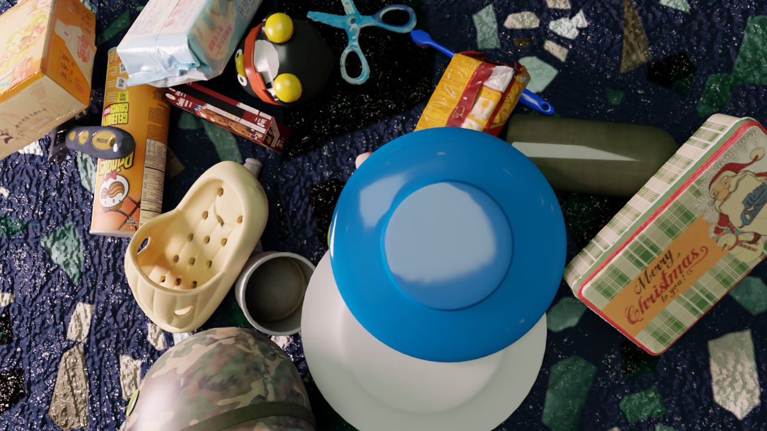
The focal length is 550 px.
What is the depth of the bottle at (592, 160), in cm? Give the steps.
Opposite edges: (506, 136), (676, 151)
Physical span across the view ≈ 16.6 cm
Span in pixels = sqrt((676 - 506)^2 + (151 - 136)^2) = 171 px
Depth = focal length * physical span / span in pixels = 550 * 16.6 / 171 = 53.4 cm
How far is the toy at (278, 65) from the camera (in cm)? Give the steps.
Opposite edges: (244, 40), (327, 81)
Physical span across the view ≈ 10.3 cm
Span in pixels = sqrt((327 - 244)^2 + (81 - 40)^2) = 93 px
Depth = focal length * physical span / span in pixels = 550 * 10.3 / 93 = 60.9 cm
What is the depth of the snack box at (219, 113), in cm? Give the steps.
Opposite edges: (167, 87), (286, 141)
Physical span across the view ≈ 15.2 cm
Span in pixels = sqrt((286 - 167)^2 + (141 - 87)^2) = 131 px
Depth = focal length * physical span / span in pixels = 550 * 15.2 / 131 = 63.8 cm
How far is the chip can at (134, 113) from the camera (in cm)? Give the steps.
Opposite edges: (113, 48), (95, 234)
Physical span across the view ≈ 22.2 cm
Span in pixels = sqrt((113 - 95)^2 + (234 - 48)^2) = 187 px
Depth = focal length * physical span / span in pixels = 550 * 22.2 / 187 = 65.3 cm
